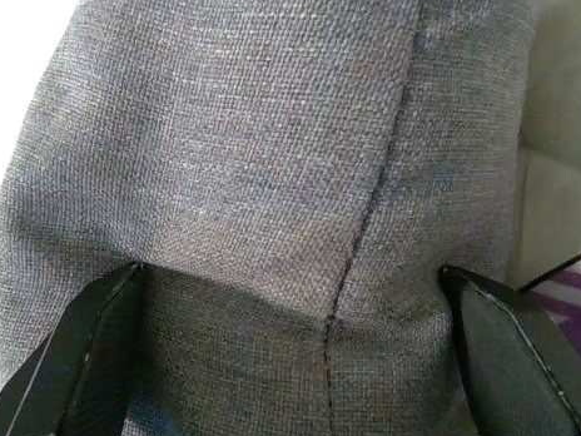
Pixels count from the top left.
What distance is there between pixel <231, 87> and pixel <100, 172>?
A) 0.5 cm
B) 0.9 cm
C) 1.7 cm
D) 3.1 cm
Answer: D
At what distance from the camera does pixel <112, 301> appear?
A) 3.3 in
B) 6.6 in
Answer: A
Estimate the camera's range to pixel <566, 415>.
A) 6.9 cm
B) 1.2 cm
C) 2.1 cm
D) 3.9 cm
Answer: A
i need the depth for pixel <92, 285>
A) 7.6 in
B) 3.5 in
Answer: B
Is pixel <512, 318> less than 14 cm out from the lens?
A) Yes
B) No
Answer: A
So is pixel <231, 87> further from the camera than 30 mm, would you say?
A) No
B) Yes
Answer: B
